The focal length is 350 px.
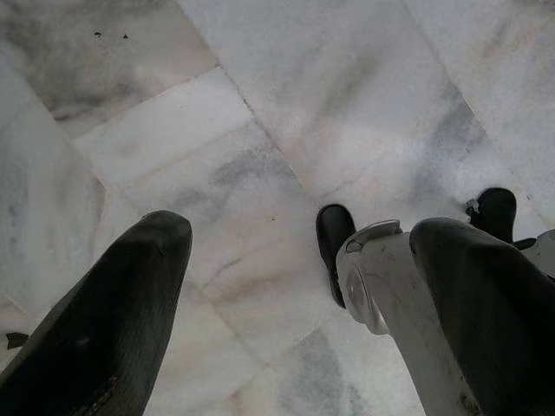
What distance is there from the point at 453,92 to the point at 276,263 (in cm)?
43.8

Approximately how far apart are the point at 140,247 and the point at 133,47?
0.670 m

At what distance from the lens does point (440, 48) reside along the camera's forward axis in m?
0.615

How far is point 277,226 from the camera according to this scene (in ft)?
2.123

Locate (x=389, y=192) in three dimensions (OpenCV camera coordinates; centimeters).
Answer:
(19.6, -2.8, 63.6)

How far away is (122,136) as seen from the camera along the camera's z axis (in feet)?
2.106

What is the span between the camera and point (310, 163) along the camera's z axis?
2.085 feet

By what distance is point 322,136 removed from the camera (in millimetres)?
631

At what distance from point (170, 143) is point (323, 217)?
1.013ft

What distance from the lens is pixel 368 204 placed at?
639 millimetres

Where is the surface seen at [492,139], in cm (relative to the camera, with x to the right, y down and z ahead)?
(37.6, -12.4, 62.7)

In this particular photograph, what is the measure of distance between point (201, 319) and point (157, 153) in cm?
31.9

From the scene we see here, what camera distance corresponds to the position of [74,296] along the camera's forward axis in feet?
0.199

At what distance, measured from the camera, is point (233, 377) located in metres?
0.677

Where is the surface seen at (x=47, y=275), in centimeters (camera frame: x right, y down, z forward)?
(-44.9, 12.8, 67.5)

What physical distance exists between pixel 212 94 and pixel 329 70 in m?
0.213

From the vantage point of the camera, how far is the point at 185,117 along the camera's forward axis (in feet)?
2.083

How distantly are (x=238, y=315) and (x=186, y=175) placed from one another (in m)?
0.278
